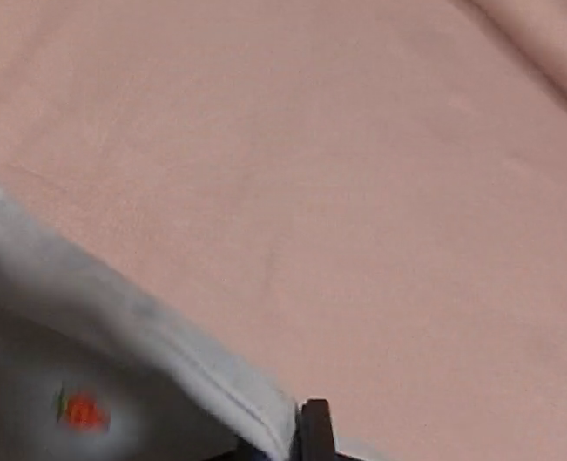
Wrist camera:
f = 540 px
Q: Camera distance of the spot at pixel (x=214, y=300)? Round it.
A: 21 centimeters
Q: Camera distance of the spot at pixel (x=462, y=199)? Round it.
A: 34 centimeters
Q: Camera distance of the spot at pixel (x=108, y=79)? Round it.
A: 23 centimeters
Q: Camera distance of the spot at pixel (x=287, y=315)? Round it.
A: 22 centimeters
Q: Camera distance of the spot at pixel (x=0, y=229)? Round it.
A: 12 centimeters
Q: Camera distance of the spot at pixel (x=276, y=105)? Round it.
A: 28 centimeters
